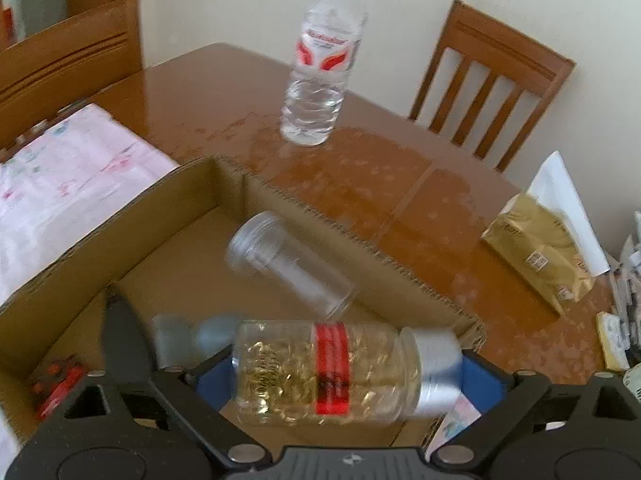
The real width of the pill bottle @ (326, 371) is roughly 3.6 cm.
